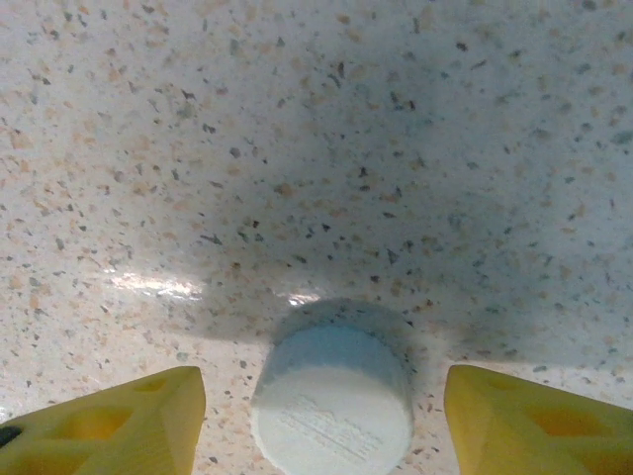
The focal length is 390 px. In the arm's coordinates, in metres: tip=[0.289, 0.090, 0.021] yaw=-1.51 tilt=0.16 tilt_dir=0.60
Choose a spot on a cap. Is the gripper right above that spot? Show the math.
Cap: at (331, 401)
Where the gripper would land: (323, 385)
Offset right in the picture ≈ 0.002 m
Offset up in the picture ≈ -0.003 m
Picture right, in the arm's axes = (cos(yaw), sin(yaw)) = (cos(-1.51), sin(-1.51)) = (0.061, -0.998)
Picture up, in the arm's axes = (-sin(yaw), cos(yaw)) = (0.998, 0.061)
Move = offset right × picture right + offset up × picture up = 0.002 × (0.061, -0.998) + (-0.003) × (0.998, 0.061) = (-0.003, -0.002) m
Goal = tip + move = (0.289, 0.090) + (-0.003, -0.002) = (0.286, 0.088) m
Length of the move = √((-0.003)² + (-0.002)²) = 0.004 m
Lined up (within 0.02 m)? 0.004 < 0.02, so yes
